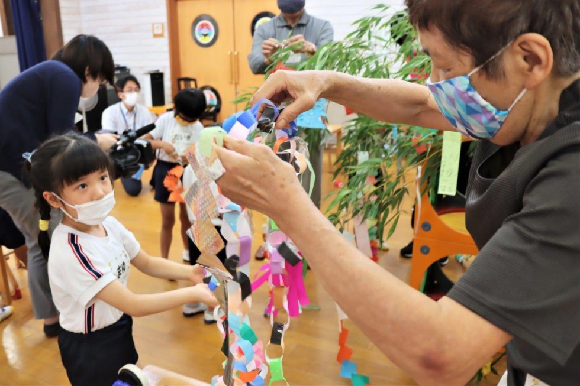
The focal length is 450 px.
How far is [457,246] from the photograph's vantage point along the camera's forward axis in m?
2.14

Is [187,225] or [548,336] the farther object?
[187,225]

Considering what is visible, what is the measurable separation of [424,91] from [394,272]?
217cm

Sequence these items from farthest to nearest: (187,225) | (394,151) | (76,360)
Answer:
(187,225) → (394,151) → (76,360)

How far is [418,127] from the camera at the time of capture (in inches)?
76.6

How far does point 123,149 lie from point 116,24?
563 cm

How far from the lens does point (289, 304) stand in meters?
1.34

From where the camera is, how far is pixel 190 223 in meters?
3.13

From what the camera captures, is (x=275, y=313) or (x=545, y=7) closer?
(x=545, y=7)

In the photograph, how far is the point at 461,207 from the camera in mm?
2510

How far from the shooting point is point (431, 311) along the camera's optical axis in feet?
2.04

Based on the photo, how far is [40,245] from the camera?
71.6 inches

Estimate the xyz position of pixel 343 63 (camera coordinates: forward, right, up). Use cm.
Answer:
(209, 25, 60)

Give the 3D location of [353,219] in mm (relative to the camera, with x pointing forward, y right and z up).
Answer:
(1906, 265, -110)

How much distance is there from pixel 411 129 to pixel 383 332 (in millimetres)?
1513

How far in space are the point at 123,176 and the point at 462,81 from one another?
209cm

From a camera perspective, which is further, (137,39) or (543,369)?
(137,39)

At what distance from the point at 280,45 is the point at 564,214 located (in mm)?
2426

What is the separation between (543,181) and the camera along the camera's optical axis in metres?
0.65

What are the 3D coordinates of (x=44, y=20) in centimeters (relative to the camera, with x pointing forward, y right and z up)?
(635, -344, 241)

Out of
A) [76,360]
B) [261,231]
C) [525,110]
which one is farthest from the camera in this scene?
[261,231]

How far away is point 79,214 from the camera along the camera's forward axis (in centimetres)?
156

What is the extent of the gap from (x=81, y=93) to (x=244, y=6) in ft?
15.4
